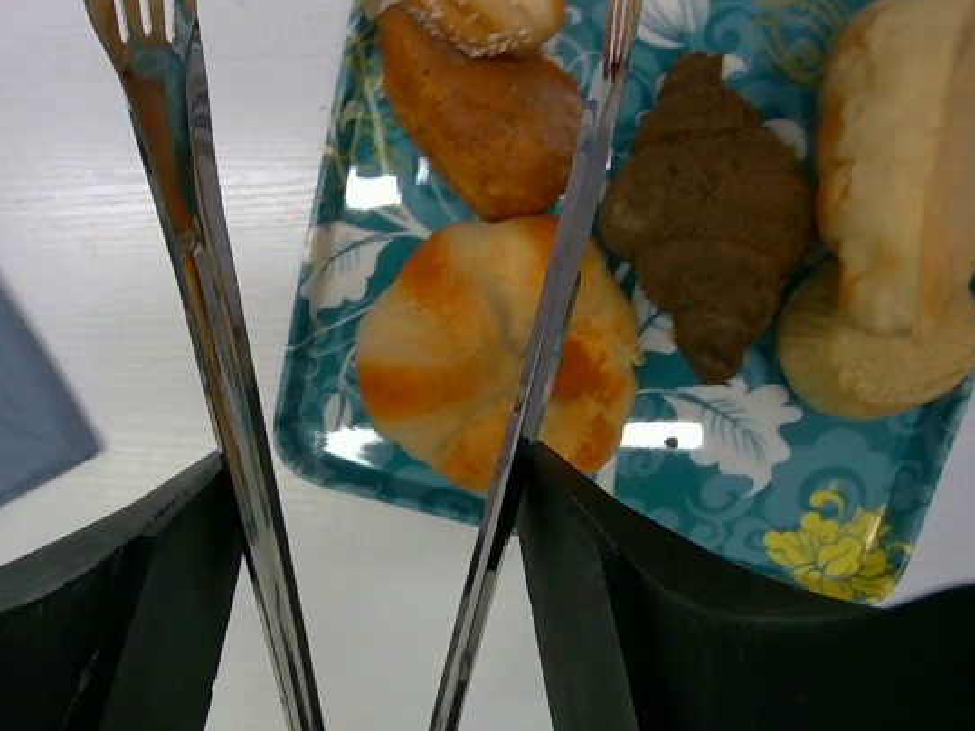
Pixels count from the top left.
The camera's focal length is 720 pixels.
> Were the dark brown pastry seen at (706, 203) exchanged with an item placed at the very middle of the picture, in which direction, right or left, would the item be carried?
right
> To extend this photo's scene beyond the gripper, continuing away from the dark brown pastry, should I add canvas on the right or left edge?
left
